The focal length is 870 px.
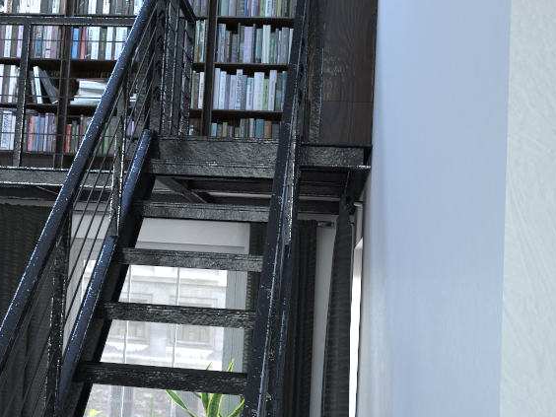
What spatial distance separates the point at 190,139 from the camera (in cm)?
333

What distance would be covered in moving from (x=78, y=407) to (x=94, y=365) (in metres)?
0.15

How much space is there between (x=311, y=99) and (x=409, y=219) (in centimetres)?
177

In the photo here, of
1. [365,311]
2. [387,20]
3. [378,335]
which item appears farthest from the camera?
[365,311]

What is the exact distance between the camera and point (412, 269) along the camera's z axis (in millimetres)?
1568

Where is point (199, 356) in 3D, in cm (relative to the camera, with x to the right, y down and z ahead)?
(-50, 93, 551)

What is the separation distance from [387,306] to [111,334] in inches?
146

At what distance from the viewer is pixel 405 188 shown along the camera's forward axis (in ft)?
5.87

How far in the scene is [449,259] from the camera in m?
1.11

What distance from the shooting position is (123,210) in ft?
9.60

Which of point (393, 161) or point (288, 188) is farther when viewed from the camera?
point (288, 188)

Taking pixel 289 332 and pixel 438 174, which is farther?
pixel 289 332

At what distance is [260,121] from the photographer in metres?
5.21

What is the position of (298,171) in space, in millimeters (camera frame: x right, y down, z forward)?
(70, -132, 3100)

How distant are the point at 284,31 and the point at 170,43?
53.8 inches

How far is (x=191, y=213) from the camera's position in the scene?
3030 millimetres

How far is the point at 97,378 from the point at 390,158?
102 cm

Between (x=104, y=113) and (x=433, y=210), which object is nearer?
(x=433, y=210)

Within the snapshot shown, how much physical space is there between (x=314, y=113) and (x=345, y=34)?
348 millimetres

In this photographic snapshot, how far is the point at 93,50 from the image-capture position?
530 centimetres

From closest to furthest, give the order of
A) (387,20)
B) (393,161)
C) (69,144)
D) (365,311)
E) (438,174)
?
(438,174) → (393,161) → (387,20) → (365,311) → (69,144)

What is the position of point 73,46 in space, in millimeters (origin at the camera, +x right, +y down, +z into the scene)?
(-1264, -1002, 5311)

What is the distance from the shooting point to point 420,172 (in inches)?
59.4
